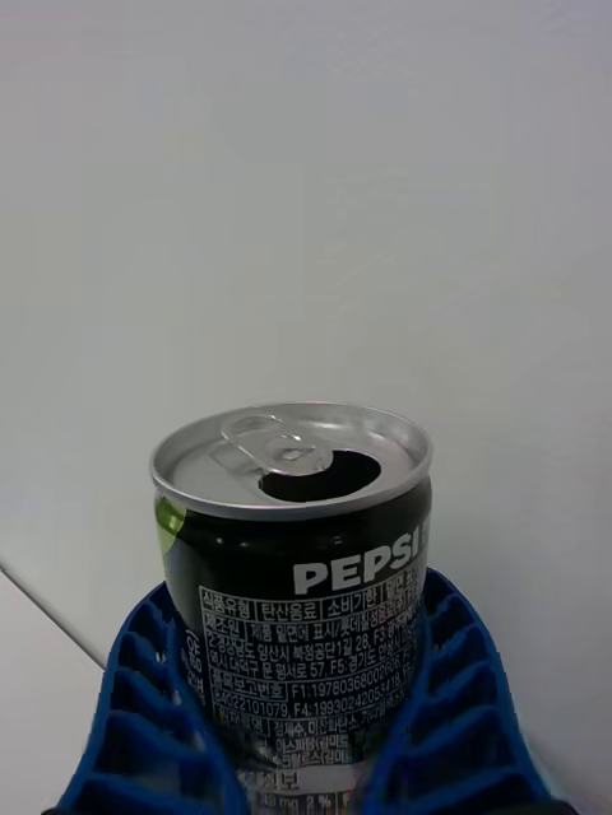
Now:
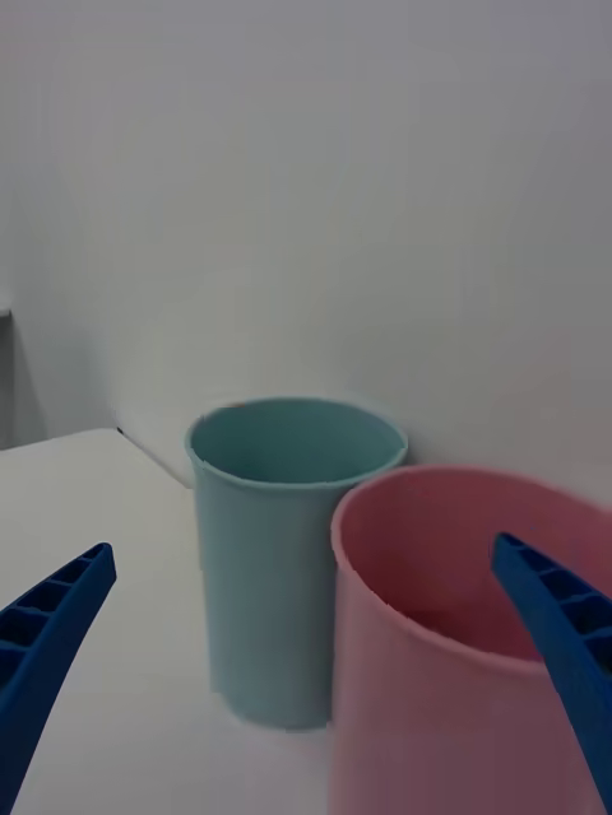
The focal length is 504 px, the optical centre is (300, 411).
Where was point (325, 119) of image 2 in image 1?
[325, 94]
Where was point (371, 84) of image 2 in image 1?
[467, 0]
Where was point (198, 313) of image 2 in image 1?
[80, 434]
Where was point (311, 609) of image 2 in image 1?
out of view
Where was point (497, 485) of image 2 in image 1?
out of view
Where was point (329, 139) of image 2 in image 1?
[338, 143]
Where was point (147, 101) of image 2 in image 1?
out of view
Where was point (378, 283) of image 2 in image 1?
[471, 468]
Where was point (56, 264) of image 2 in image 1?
out of view
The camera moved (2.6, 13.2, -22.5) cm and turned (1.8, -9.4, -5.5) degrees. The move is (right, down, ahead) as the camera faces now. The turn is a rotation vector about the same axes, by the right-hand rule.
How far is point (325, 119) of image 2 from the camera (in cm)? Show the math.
In image 1: (325, 94)
Lens distortion: small
Without the rotation = (325, 94) rotated by (-1.8, 9.4, 5.5) degrees = (438, 115)
Shift in x = 438 - 325 = 113 px
Pixels from centre = 438 - 300 = 138 px
Depth = (focal length · move right - pixels from centre · move ahead) / shift = (504 · 2.6 - 138 · (-22.5)) / 113 = (1310.4 - (-3105)) / 113 = 4415.4 / 113 = 39.1 cm
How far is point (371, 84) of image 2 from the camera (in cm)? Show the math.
In image 1: (467, 0)
Lens distortion: too large to triangulate
Depth ≈ 35.0 cm
